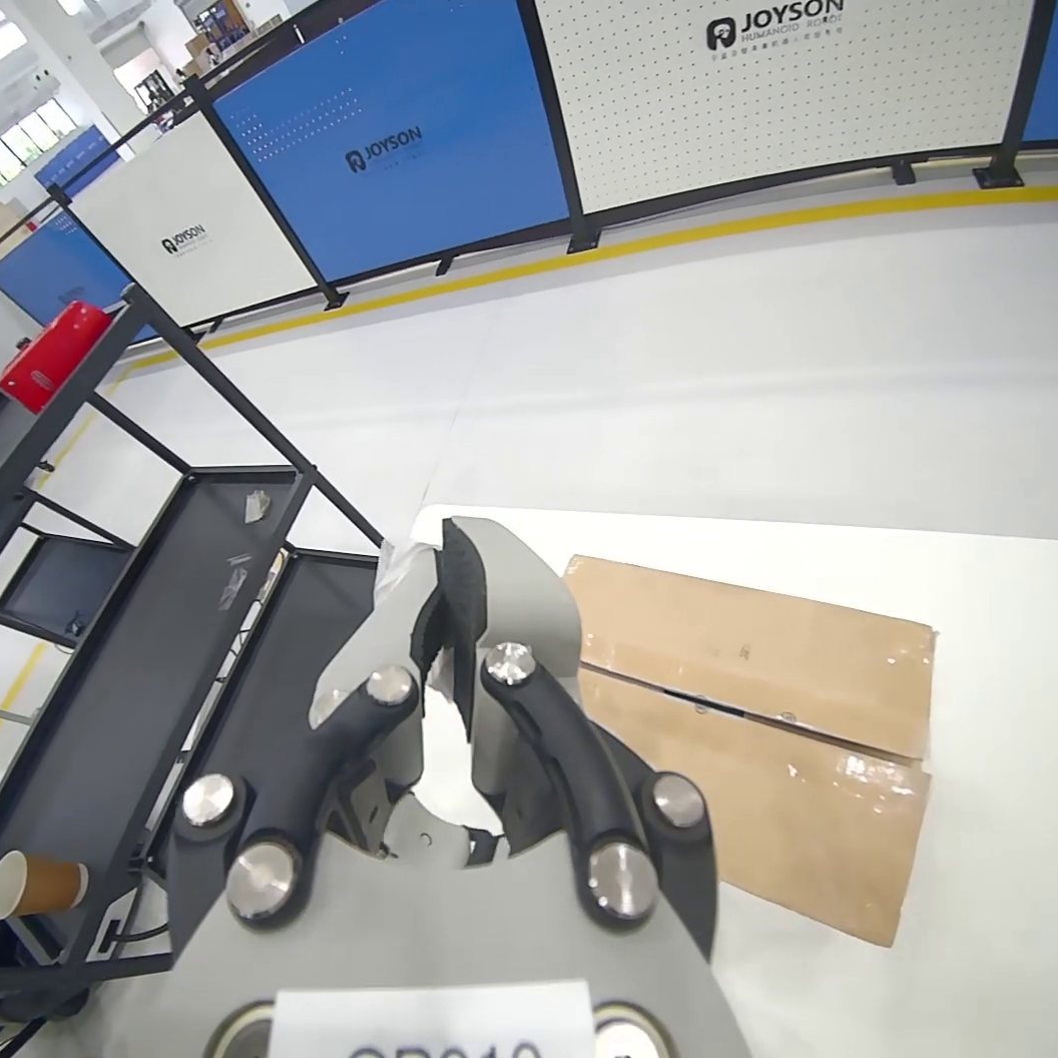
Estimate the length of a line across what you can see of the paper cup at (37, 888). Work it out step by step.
Actual size ≈ 6.8 cm
Edge pixels: (32, 914), (44, 858)
Apparent size = √((44 - 32)² + (914 - 858)²) = 57 px
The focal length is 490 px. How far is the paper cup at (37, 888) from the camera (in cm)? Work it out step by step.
Depth = focal length × actual size / apparent size = 490 × 6.8 / 57 = 58.5 cm
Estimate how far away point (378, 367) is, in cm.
231.5
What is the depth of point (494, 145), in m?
1.94
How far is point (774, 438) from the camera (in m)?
1.36
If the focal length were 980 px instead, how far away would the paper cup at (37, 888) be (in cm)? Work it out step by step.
Depth = focal length × actual size / apparent size = 980 × 6.8 / 57 = 116.9 cm
